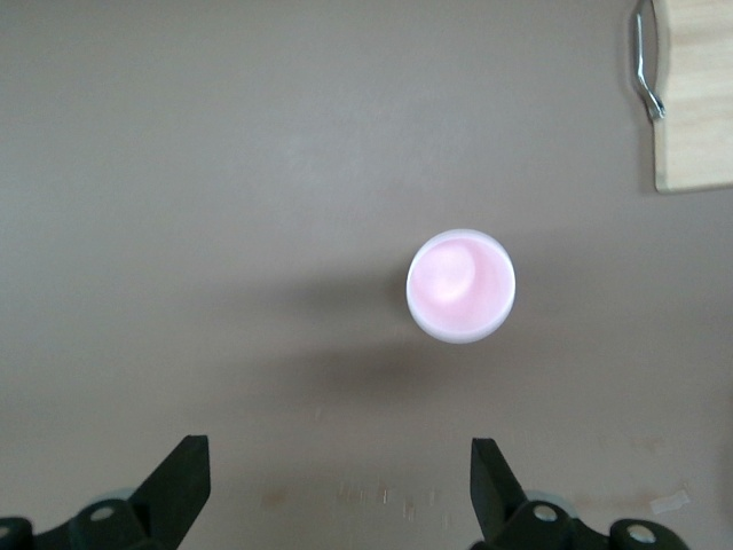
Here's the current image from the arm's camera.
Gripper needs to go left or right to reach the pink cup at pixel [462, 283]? Right.
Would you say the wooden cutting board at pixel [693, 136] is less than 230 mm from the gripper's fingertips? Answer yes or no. No.
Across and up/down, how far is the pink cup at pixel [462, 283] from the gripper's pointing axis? 89 mm to the right / 40 mm up.
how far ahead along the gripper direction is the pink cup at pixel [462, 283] Approx. 221 mm.
